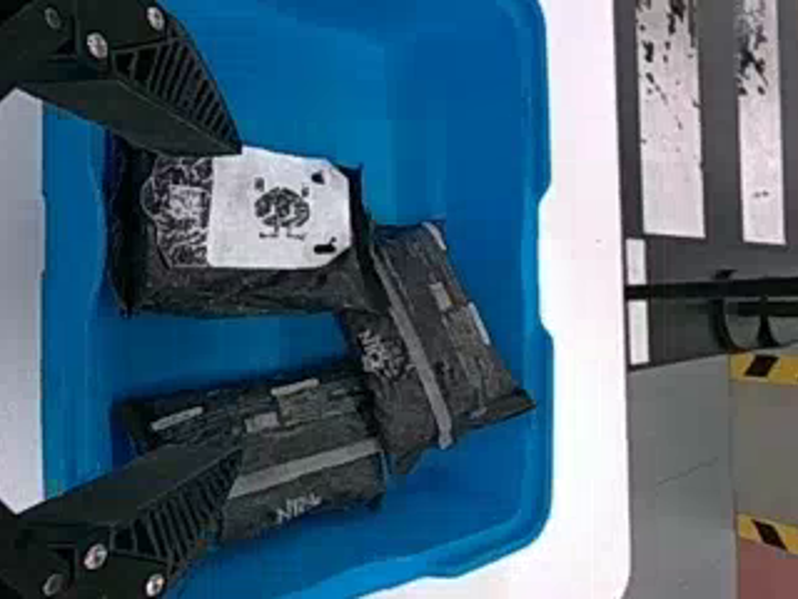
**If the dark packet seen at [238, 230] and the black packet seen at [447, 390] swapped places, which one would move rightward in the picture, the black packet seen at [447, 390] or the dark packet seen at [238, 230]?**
the dark packet

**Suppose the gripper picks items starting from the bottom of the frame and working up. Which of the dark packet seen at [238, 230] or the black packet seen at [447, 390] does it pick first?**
the black packet

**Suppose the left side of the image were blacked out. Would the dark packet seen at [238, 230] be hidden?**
yes

